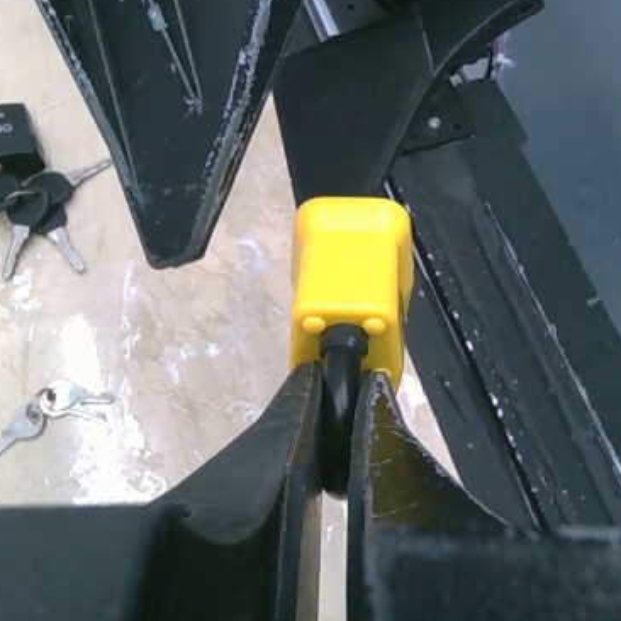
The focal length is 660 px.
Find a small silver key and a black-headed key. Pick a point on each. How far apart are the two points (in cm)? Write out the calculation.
Small silver key: at (60, 399), depth ≈ 39.5 cm
Black-headed key: at (53, 226), depth ≈ 43.9 cm
Offset across the image ≈ 11.0 cm
Depth offset = 43.9 − 39.5 = 4.4 cm
Distance = √(offset across the image² + depth offset²) = √(11.0² + 4.4²) = 11.8 cm
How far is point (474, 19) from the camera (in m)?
0.22
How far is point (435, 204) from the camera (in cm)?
50.1
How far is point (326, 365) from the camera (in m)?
0.14
